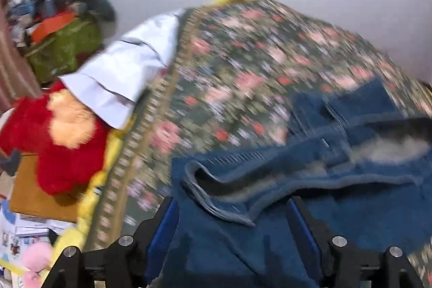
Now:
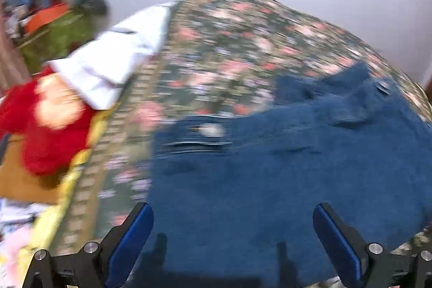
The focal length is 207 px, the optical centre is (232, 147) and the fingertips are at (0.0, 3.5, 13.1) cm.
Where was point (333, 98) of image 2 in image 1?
[350, 119]
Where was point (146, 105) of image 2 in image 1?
[161, 125]
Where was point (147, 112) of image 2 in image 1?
[163, 133]
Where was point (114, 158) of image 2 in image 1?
[133, 184]
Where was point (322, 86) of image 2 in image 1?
[339, 104]
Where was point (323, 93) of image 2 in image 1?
[340, 113]
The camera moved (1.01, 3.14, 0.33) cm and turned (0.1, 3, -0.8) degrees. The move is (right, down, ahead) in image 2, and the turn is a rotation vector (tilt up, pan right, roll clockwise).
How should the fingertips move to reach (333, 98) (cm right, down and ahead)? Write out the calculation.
Match in image 1: (350, 119)
Lens distortion: large, but it has little effect on this depth
With the camera's turn undone = (350, 119) rotated by (-0.1, -3, 0.8) degrees = (336, 122)
Parallax in y = 122 − 98 = 24 px
Pixels from centre = 122 − 147 = -25 px
Depth = (focal length × move down − pixels from centre × move ahead) ÷ parallax = (207 × 3.14 − (-25) × 0.33) ÷ 24 = (649.98 − (-8.25)) ÷ 24 = 658.23 ÷ 24 = 27.4 cm
Right of the camera ≈ 15.0 cm
Down from the camera ≈ -7.3 cm
From the fingertips = (right, down, depth) − fingertips = (15.0, -7.3, 27.4) − (0.0, 3.5, 13.1) = (15.0, -10.8, 14.3) cm
Is that point where the fingertips would close? no
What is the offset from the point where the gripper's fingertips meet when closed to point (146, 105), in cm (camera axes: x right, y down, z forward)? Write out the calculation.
Match in image 1: (161, 125)
Lens distortion: too large to triangulate
Depth by eye ≈ 30.1 cm
Right of the camera ≈ -13.6 cm
Down from the camera ≈ -6.6 cm
From the fingertips = (right, down, depth) − fingertips = (-13.6, -6.6, 30.1) − (0.0, 3.5, 13.1) = (-13.6, -10.1, 17.0) cm
Is that point where the fingertips would close? no
